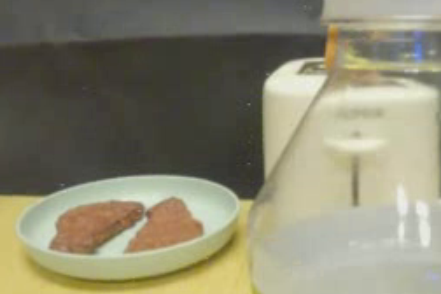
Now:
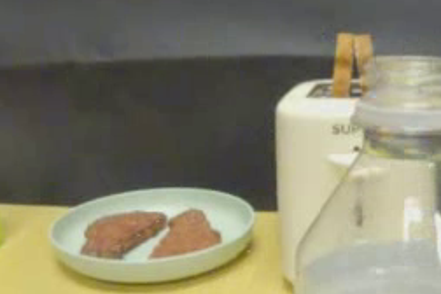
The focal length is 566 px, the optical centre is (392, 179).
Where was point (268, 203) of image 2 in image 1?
[254, 190]
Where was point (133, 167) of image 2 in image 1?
[111, 154]
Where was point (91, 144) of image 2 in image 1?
[67, 130]
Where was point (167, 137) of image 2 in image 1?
[146, 122]
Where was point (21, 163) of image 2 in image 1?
out of view
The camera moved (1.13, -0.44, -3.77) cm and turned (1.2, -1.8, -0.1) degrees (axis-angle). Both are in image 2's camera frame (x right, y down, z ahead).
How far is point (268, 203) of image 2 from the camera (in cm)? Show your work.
Same point in image 1: (254, 190)
Lens distortion: too large to triangulate
Depth ≈ 68.6 cm
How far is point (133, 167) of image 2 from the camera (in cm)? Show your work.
Same point in image 1: (111, 154)
Lens distortion: too large to triangulate
Depth ≈ 64.8 cm
